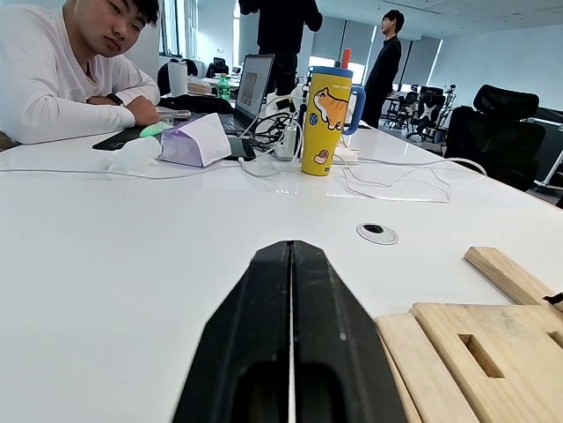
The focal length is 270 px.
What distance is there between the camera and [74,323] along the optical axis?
0.200 meters

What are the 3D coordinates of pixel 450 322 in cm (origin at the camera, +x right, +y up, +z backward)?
(13.1, -7.3, -21.4)

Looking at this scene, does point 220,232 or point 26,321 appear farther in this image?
point 220,232

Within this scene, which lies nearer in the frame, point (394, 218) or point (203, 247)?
point (203, 247)

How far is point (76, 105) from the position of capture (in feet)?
1.982

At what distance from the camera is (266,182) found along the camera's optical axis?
521 millimetres

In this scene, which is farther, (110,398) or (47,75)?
(47,75)

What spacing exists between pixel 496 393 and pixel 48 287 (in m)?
0.345

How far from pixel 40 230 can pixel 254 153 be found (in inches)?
18.18

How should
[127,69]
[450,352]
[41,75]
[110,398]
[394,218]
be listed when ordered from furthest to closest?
[127,69]
[41,75]
[394,218]
[450,352]
[110,398]

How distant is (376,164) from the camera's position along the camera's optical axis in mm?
757

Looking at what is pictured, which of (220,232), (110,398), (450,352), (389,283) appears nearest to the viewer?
(110,398)

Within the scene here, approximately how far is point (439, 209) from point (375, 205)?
0.432 ft

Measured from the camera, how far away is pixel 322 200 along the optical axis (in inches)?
18.74

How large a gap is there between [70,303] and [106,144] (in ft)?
1.671

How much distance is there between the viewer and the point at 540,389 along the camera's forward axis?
0.556ft

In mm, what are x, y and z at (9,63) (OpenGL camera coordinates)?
(-575, 347, -533)

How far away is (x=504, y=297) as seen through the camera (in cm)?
29.3

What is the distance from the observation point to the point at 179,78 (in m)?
1.274

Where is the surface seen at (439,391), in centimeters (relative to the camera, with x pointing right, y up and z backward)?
(9.4, -9.9, -16.5)

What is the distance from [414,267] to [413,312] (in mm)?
110

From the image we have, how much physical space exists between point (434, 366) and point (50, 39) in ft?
3.279

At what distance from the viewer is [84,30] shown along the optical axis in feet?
2.390
